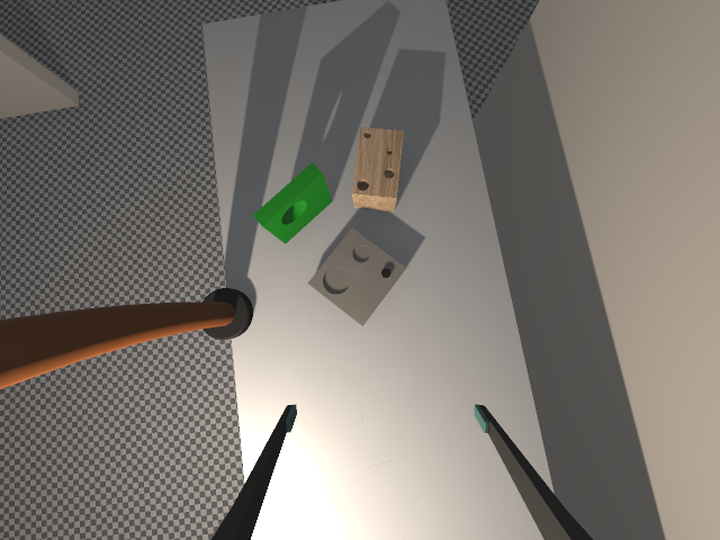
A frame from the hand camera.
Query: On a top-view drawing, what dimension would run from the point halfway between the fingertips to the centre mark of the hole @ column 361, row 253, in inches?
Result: 5.9
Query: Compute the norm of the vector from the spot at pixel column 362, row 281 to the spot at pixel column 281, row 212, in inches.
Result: 6.8
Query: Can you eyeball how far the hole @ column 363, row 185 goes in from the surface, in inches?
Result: 1.4
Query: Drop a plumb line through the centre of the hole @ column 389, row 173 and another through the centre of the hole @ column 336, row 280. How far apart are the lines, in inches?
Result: 7.7
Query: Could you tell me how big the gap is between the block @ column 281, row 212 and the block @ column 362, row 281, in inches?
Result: 2.7
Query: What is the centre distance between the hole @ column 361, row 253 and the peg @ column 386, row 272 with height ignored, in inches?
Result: 2.1
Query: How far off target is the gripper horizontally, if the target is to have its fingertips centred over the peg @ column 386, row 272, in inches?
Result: 4.5
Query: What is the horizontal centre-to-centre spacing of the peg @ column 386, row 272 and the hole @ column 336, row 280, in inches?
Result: 3.3
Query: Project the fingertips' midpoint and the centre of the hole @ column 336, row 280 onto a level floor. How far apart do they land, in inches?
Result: 4.7
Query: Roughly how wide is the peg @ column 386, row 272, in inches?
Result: 0.6
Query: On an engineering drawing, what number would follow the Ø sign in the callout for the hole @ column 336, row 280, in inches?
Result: 1.8
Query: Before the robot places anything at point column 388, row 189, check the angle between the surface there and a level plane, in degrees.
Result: 0
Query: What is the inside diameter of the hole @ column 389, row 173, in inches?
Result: 0.7
